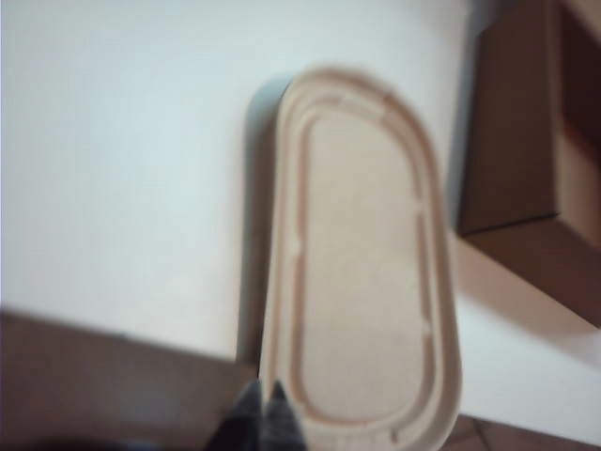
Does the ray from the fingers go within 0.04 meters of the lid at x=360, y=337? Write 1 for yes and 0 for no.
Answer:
0
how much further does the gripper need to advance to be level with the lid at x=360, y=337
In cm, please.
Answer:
It's 9.2 centimeters.
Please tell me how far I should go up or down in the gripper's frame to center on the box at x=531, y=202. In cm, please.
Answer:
Move 3.0 centimeters down.
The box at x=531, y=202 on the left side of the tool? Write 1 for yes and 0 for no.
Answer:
0
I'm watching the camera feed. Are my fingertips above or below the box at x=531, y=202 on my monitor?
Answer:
The fingertips appear below the box at x=531, y=202 in the picture.
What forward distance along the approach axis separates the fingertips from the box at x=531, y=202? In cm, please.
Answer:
16.3 centimeters more.
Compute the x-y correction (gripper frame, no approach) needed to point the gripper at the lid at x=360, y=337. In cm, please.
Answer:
You'd move 3.4 centimeters right and 7.0 centimeters down.
